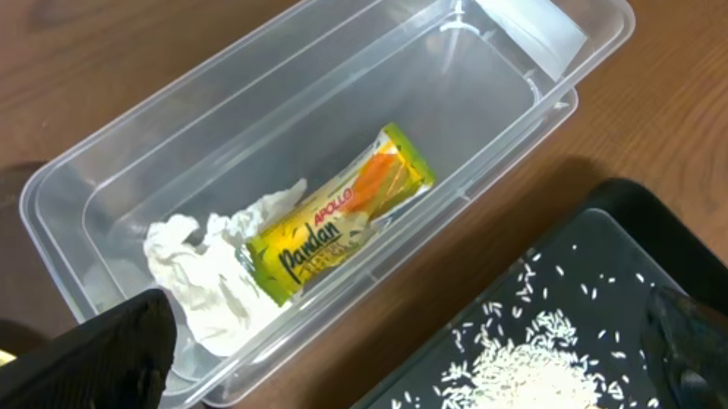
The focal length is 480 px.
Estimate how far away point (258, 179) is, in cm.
33.1
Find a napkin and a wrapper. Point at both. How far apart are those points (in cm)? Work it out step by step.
Napkin: at (205, 269), depth ≈ 27.5 cm
Wrapper: at (337, 232), depth ≈ 29.4 cm
Difference across the image ≈ 7.7 cm
Depth difference = 29.4 − 27.5 = 1.9 cm
Total distance = √(difference across the image² + depth difference²) = √(7.7² + 1.9²) = 7.9 cm
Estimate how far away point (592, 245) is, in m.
0.32
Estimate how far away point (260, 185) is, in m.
0.33
